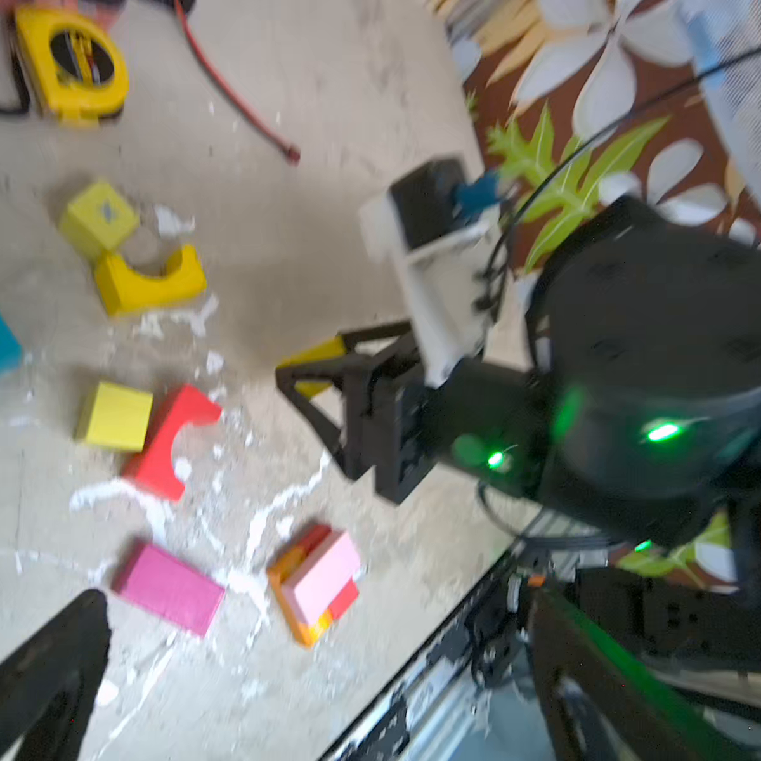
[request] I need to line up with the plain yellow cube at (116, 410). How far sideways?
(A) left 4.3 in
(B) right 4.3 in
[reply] (A) left 4.3 in
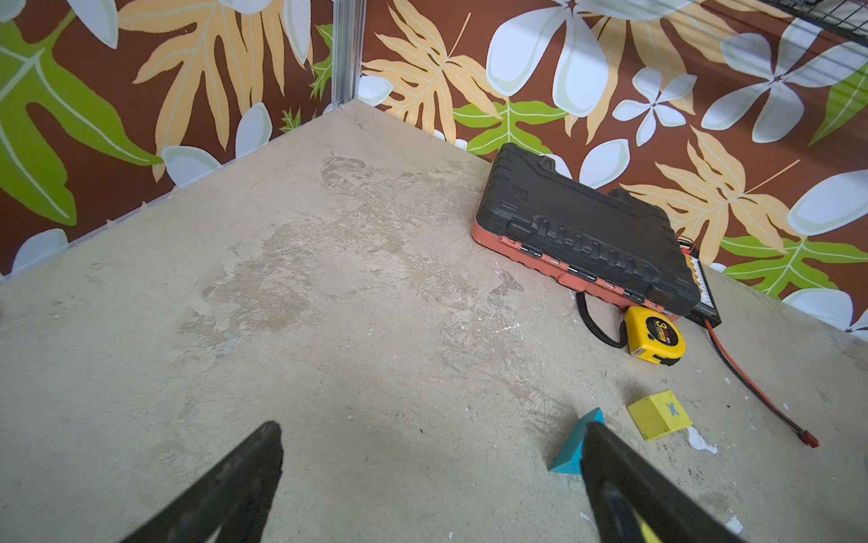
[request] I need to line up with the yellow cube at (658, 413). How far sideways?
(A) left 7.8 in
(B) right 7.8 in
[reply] (B) right 7.8 in
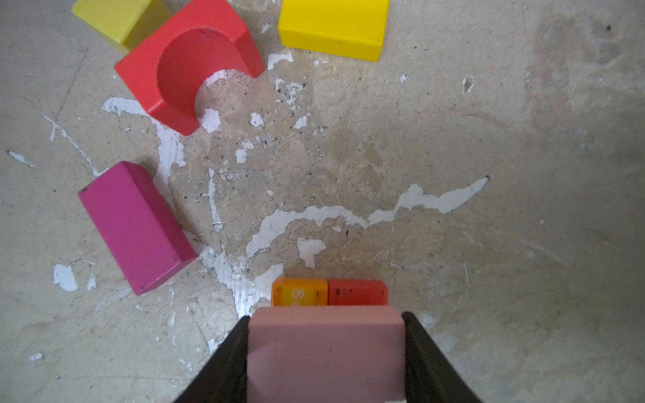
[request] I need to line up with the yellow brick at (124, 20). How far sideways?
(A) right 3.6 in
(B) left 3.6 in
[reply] (B) left 3.6 in
